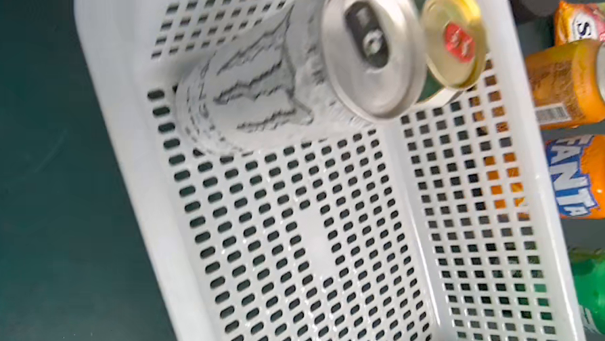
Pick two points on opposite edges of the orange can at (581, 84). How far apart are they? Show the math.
Real span ≈ 6.6 cm
Edges: (573, 42), (590, 122)
Span in pixels = sqrt((590 - 573)^2 + (122 - 42)^2) = 82 px
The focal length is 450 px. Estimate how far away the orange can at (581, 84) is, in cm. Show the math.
Depth = focal length * real span / span in pixels = 450 * 6.6 / 82 = 36.2 cm
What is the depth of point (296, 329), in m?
0.29
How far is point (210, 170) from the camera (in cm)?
26.0
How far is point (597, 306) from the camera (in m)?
0.38
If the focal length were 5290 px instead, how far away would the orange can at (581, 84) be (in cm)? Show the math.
Depth = focal length * real span / span in pixels = 5290 * 6.6 / 82 = 425.8 cm
